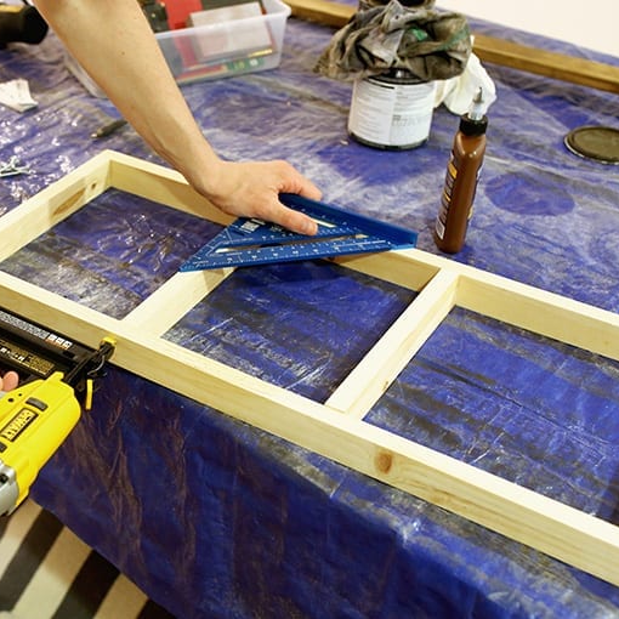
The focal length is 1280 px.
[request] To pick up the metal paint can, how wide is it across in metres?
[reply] My estimate is 0.11m.
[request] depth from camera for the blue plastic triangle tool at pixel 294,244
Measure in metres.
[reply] The depth is 1.32m.
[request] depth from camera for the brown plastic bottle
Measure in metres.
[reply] About 1.30m from the camera.
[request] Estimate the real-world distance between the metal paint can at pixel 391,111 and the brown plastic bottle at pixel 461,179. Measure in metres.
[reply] roughly 0.25m
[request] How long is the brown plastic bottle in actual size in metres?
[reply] Approximately 0.17m.
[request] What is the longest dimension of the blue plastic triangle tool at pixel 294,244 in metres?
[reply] 0.25m.
